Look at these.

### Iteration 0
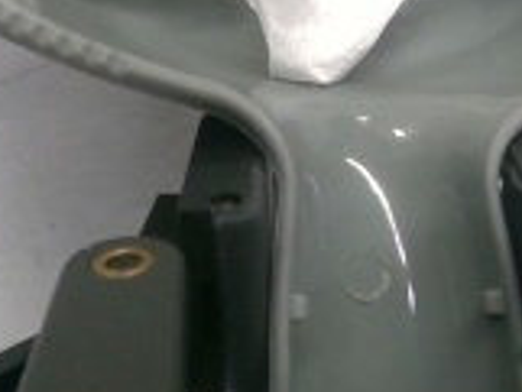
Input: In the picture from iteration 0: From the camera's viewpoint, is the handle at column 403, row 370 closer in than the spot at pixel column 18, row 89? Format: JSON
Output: {"answer": true}

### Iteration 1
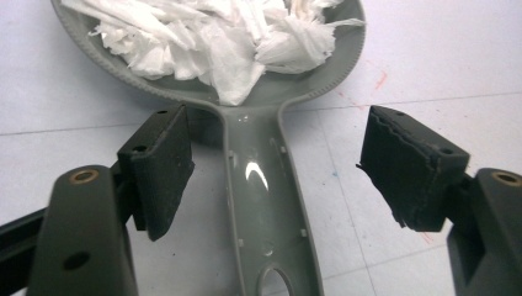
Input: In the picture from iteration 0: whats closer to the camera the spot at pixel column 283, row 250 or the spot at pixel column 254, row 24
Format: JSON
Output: {"answer": "spot at pixel column 283, row 250"}
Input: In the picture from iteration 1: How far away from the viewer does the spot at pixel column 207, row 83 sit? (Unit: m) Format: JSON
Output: {"answer_m": 0.134}
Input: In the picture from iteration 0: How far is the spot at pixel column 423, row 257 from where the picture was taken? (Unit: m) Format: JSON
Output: {"answer_m": 0.077}
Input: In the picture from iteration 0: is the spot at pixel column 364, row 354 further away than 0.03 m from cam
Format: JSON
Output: {"answer": true}
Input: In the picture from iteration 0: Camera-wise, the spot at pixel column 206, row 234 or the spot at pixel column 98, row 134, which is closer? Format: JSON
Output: {"answer": "spot at pixel column 206, row 234"}
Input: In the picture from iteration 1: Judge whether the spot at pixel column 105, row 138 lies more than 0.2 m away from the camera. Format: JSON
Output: {"answer": false}
